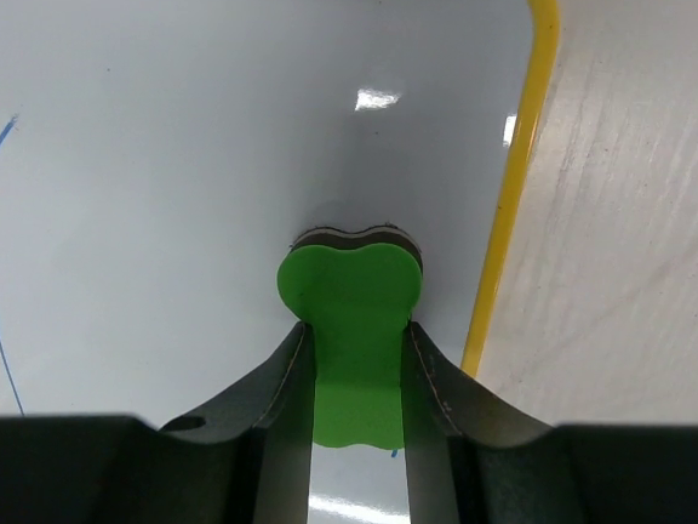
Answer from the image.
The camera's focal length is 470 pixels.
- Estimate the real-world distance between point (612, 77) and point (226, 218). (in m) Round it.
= 0.12
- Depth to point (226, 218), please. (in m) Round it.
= 0.15
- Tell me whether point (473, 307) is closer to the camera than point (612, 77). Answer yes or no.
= No.
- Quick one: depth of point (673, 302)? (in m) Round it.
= 0.14
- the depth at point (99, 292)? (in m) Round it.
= 0.17
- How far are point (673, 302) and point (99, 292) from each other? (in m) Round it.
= 0.19
